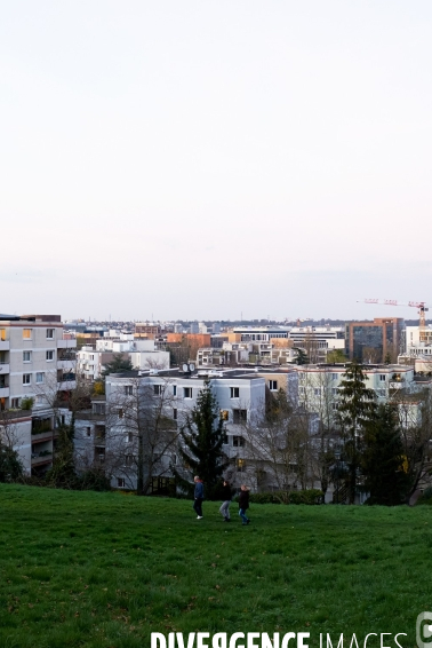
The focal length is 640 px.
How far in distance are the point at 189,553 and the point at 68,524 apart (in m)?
3.97

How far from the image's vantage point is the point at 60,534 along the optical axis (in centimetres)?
1579

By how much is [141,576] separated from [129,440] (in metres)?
34.6

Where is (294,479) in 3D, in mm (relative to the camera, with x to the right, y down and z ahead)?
(4977, 9858, 40908)

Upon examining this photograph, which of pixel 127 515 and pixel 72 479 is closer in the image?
pixel 127 515

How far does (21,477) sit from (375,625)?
3062cm

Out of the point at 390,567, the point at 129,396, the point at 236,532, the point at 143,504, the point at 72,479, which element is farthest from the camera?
the point at 129,396

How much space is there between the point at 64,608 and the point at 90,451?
41.9 m

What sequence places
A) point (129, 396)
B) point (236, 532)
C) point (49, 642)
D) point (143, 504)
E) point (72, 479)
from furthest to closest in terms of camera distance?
point (129, 396), point (72, 479), point (143, 504), point (236, 532), point (49, 642)

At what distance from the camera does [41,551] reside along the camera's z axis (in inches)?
552

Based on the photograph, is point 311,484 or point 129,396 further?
point 129,396

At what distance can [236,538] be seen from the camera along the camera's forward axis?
16605 mm

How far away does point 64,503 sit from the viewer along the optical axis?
21.9 metres

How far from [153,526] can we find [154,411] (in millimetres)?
29091

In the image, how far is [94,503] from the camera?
22521 mm

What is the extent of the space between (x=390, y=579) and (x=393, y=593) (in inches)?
41.0

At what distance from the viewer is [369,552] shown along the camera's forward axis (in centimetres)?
1468

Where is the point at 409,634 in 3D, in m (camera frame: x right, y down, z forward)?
(2.89, 4.63, 9.59)

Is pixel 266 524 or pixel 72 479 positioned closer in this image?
pixel 266 524

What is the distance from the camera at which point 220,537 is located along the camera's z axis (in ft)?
54.9

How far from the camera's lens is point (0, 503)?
21.3 meters

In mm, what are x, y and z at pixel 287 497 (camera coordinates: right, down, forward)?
(3578, 8682, 32229)

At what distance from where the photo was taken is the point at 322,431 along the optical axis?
130ft
